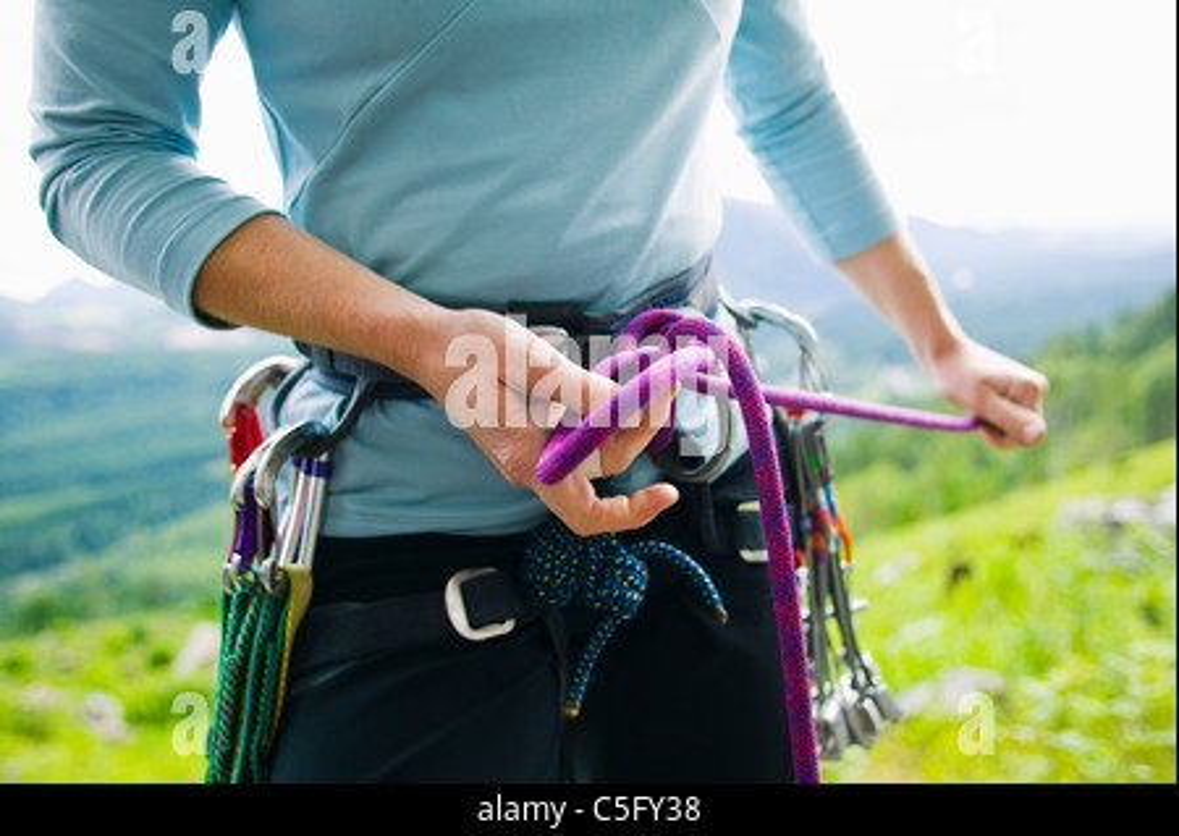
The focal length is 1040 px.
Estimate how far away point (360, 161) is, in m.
0.636
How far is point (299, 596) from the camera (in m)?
0.669
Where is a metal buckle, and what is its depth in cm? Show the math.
Position in the image: (462, 609)
Edge pixels: (451, 577), (488, 638)
Size in the image = sqrt((488 - 451)^2 + (638 - 577)^2) = 71 px
Actual size ≈ 4.6 cm
Distance = focal length * actual size / size in the image = 1040 * 4.6 / 71 = 67.4 cm
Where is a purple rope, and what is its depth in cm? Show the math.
Position in the image: (763, 457)
Edge pixels: (648, 315), (816, 782)
Size in the image = sqrt((816 - 648)^2 + (782 - 315)^2) = 496 px
Actual size ≈ 28.6 cm
Distance = focal length * actual size / size in the image = 1040 * 28.6 / 496 = 60.0 cm
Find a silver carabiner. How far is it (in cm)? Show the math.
Position in the image: (255, 386)
Edge pixels: (218, 415), (289, 357)
Size in the image = sqrt((289 - 218)^2 + (415 - 357)^2) = 92 px
Actual size ≈ 6.9 cm
Distance = focal length * actual size / size in the image = 1040 * 6.9 / 92 = 78.0 cm
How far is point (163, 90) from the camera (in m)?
0.611
